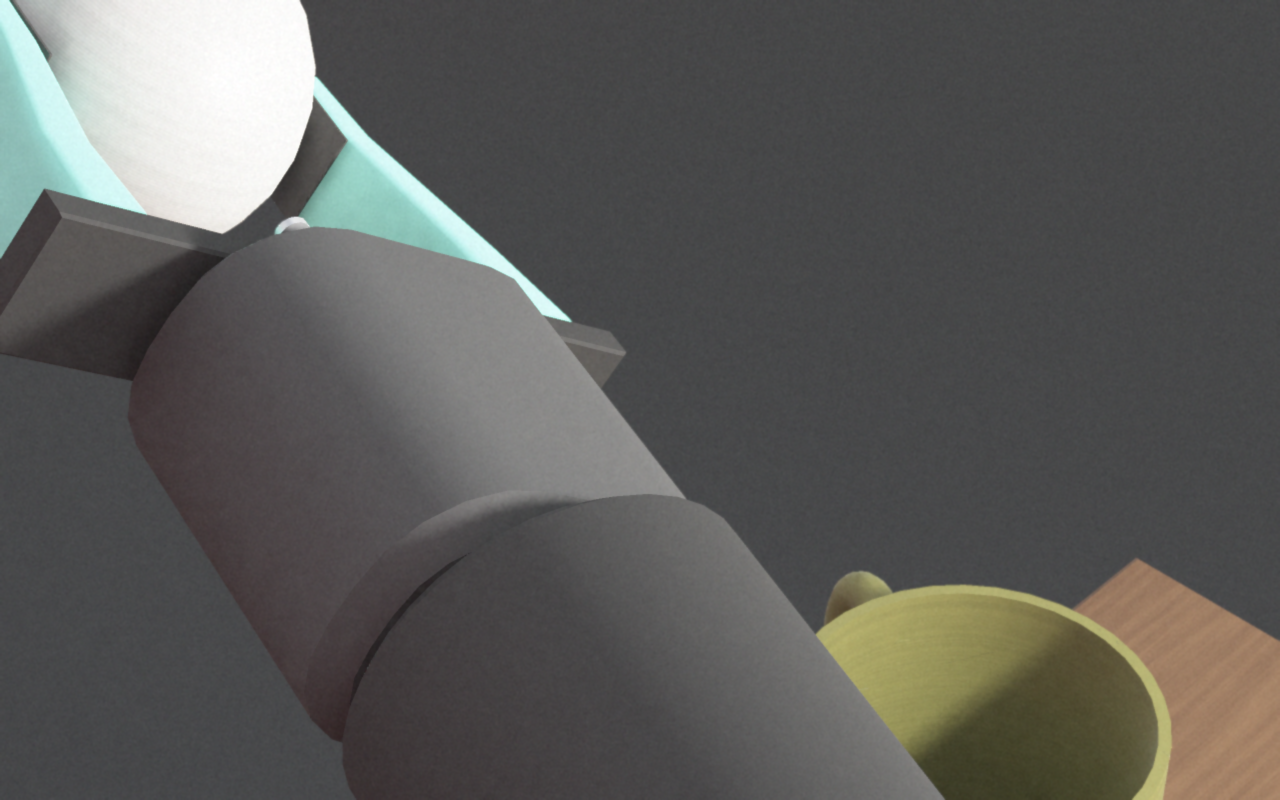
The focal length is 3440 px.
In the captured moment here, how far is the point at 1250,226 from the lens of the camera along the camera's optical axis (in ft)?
7.13

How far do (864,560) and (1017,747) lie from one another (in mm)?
1056

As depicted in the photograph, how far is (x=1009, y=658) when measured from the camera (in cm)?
85.2

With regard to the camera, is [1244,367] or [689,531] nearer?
[689,531]

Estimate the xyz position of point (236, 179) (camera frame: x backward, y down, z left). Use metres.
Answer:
(-0.510, -0.033, 0.060)

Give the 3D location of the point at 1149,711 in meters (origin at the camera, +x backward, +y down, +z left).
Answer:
(-0.817, 0.074, -0.121)

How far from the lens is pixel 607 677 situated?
1.324 feet

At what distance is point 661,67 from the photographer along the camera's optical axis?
2.30 meters

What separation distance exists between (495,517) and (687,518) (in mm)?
24

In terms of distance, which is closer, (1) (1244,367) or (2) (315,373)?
(2) (315,373)

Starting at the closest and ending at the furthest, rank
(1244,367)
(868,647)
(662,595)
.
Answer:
(662,595), (868,647), (1244,367)

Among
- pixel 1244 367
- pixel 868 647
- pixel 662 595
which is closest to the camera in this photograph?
pixel 662 595

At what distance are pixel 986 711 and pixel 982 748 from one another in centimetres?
1.3

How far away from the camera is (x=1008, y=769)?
0.88 metres

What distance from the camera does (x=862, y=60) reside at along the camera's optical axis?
2.31 meters

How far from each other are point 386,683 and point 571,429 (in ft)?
0.16

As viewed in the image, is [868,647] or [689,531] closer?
[689,531]

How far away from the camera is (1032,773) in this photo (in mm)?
872

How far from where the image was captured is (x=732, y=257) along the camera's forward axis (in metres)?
2.14

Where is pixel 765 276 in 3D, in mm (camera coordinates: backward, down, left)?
(-2124, -76, -77)

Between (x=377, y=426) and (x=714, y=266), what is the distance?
1.70m

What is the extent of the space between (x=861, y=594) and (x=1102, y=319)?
1263 millimetres

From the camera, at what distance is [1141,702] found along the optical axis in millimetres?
821
